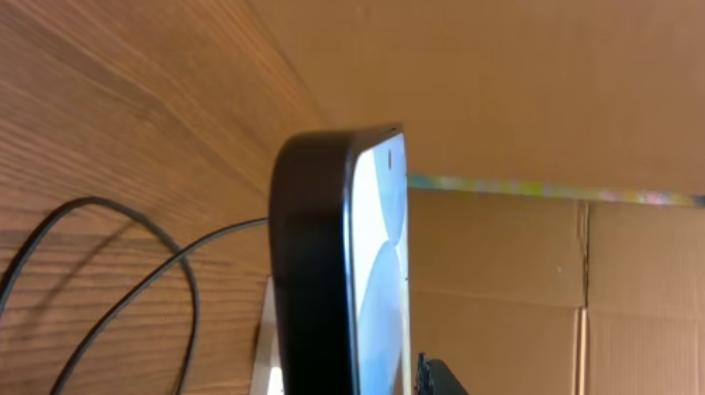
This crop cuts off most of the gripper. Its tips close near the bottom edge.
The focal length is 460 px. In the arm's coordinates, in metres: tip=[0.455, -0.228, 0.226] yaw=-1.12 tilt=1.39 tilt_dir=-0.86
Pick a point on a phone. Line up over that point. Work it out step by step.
Phone: pixel (339, 173)
Where the gripper would land: left of the image
Error right in the image ≈ -0.033 m (measured in the arm's xy plane; from this camera angle, the point appears right of the landing spot)
Error up in the image ≈ 0.047 m
Image right, in the arm's axes = (cos(yaw), sin(yaw)) = (cos(-1.12), sin(-1.12)) = (0.436, -0.900)
Image up, in the arm's axes = (-sin(yaw), cos(yaw)) = (0.900, 0.436)
Move = error right × image right + error up × image up = -0.033 × (0.436, -0.900) + 0.047 × (0.900, 0.436) = (0.028, 0.050) m
Goal = tip + move = (0.455, -0.228) + (0.028, 0.050) = (0.483, -0.178) m
Distance to move = √(0.028² + 0.050²) = 0.057 m
Lined up already (within 0.02 m)? 0.057 ≥ 0.02, so no
